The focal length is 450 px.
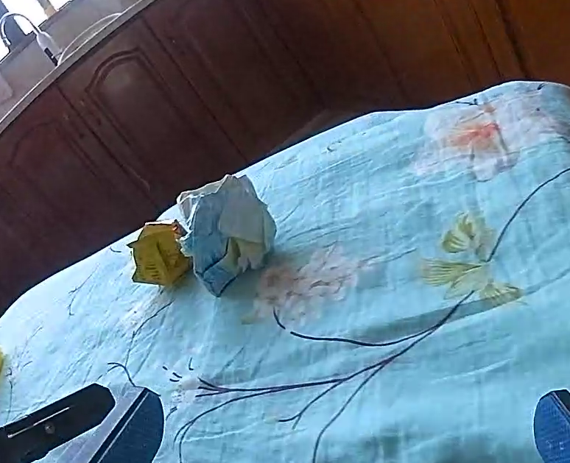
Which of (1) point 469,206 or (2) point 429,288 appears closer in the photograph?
(2) point 429,288

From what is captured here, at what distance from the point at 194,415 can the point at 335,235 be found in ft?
0.45

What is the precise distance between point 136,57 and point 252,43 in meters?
0.39

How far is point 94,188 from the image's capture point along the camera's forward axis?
1.45m

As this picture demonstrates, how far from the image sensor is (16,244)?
1.40m

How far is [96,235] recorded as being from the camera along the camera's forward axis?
58.90 inches

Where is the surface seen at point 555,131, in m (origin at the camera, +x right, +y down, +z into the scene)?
(0.157, -0.062, 0.230)

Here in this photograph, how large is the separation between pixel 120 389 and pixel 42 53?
176.8 centimetres

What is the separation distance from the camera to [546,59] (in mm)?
661

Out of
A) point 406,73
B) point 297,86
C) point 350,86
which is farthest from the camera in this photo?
point 297,86

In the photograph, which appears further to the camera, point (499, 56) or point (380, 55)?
point (380, 55)

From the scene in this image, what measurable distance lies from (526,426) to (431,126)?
230 mm

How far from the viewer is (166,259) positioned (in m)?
0.35

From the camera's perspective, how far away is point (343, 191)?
316 mm

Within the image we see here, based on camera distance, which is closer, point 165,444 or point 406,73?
point 165,444

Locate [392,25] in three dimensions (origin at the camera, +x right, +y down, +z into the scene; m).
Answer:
(0.237, -0.487, 0.968)

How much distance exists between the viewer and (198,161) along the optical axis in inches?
60.51

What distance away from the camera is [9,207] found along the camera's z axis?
135.9cm

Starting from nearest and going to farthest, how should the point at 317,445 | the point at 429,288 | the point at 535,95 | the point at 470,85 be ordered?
the point at 317,445
the point at 429,288
the point at 535,95
the point at 470,85

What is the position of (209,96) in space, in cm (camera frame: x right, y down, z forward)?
(-26.1, -45.2, 147.6)

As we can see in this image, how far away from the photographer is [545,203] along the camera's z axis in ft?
0.65

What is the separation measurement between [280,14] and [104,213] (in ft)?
2.88

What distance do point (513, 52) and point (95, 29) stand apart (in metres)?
1.49
